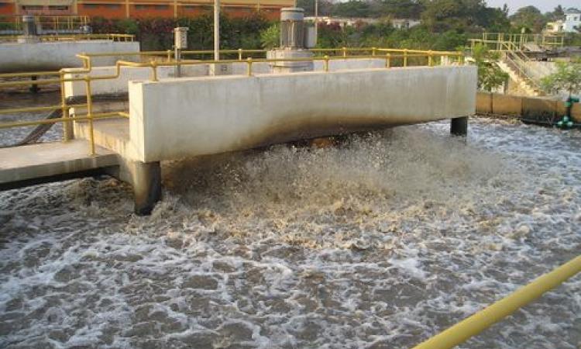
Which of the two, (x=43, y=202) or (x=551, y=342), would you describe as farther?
(x=43, y=202)

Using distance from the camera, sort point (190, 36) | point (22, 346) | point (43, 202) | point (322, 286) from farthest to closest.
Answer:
point (190, 36) → point (43, 202) → point (322, 286) → point (22, 346)

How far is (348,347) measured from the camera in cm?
598

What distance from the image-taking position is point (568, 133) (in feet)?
54.6

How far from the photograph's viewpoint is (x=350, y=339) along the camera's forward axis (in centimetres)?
612

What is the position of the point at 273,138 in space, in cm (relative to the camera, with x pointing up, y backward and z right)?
(63, -1070, -31)

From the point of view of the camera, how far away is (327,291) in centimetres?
716

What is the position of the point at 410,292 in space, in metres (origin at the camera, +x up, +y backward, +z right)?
(-1.38, -7.14, 1.41)

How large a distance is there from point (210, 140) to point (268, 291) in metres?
3.46

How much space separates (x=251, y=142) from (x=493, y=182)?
4.71m

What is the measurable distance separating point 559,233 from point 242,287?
16.1ft

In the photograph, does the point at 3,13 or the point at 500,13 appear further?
the point at 500,13

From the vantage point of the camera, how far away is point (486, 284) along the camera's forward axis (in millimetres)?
7340

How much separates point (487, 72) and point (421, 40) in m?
15.3

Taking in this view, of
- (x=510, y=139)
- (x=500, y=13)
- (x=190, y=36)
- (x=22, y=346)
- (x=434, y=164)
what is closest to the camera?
(x=22, y=346)

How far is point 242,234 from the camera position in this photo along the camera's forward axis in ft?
29.1

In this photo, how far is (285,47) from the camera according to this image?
1256 cm

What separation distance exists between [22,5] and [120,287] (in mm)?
29649

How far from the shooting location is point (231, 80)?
9953 millimetres

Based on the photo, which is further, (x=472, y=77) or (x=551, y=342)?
(x=472, y=77)

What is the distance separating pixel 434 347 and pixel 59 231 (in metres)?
8.04

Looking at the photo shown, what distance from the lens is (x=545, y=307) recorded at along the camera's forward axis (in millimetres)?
6730

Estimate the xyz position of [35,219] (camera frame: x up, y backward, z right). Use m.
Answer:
(-0.70, -9.59, -4.01)
